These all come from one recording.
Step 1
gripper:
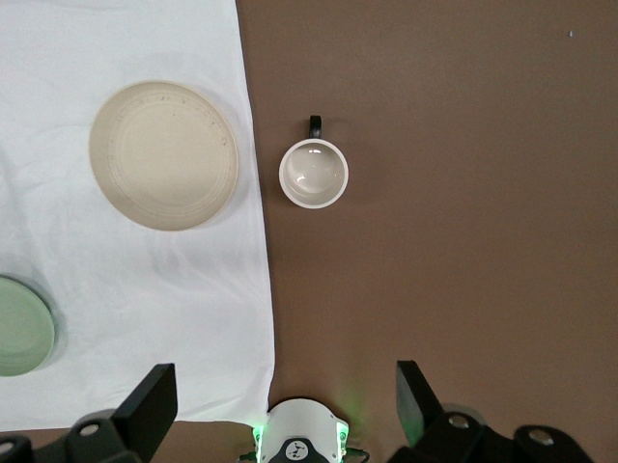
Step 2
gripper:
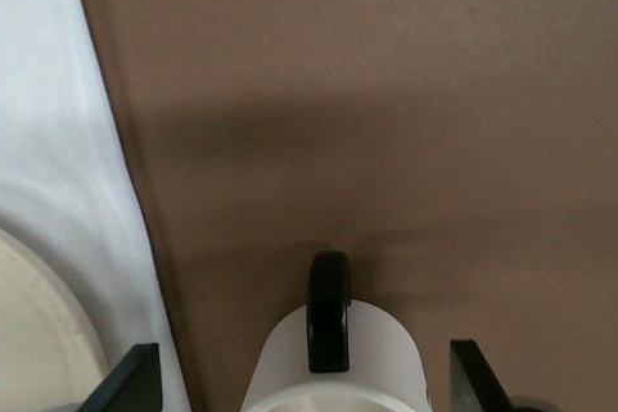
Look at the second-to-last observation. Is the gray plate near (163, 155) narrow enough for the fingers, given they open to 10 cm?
no
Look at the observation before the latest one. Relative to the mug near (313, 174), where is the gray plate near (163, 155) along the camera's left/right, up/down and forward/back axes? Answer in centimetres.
23.7 cm left / 3.0 cm up / 0.7 cm back
